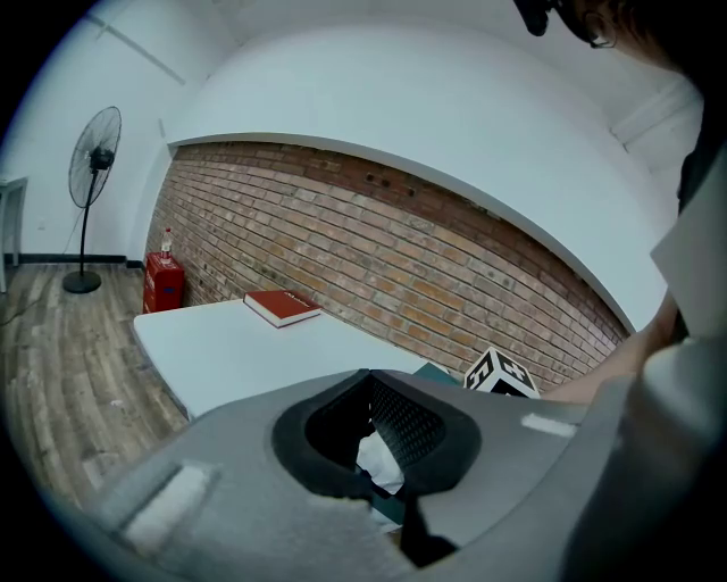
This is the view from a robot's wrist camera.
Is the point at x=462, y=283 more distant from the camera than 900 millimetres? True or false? false
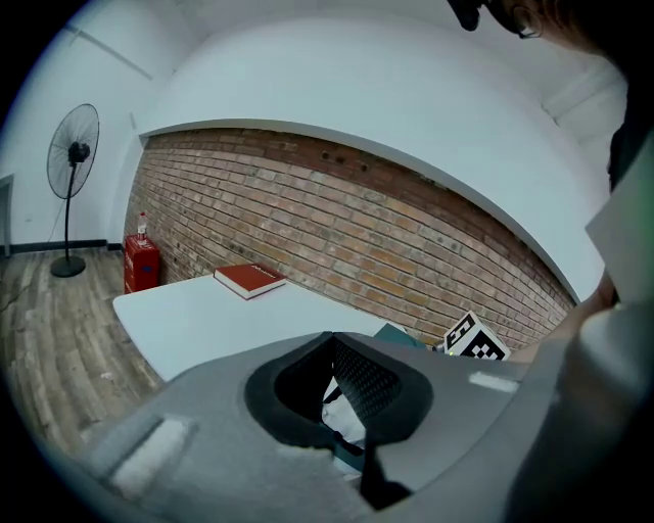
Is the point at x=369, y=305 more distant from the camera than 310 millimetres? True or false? true
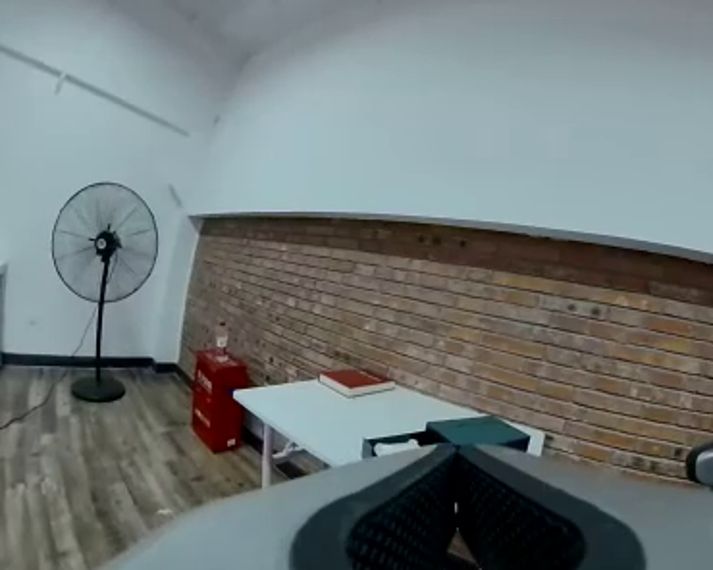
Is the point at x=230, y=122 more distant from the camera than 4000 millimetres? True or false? false
